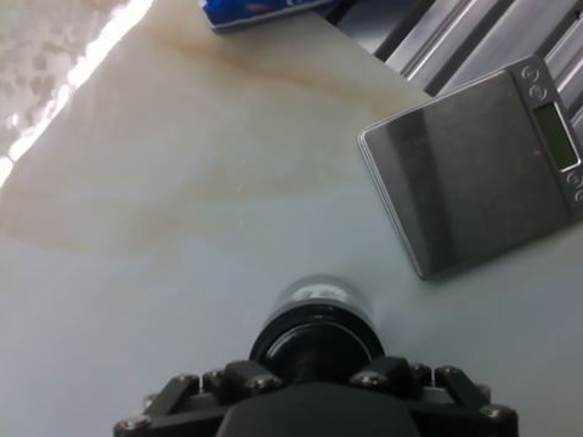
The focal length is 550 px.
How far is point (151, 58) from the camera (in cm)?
35.4
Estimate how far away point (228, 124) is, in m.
0.354
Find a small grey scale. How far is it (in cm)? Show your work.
Pixel: (481, 169)
Edges: (387, 211), (572, 130)
Apparent size = √((572 - 387)² + (211 - 130)²) = 202 px
Real size ≈ 12.6 cm
Distance = focal length · real size / apparent size = 550 · 12.6 / 202 = 34.3 cm
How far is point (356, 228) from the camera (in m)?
0.355
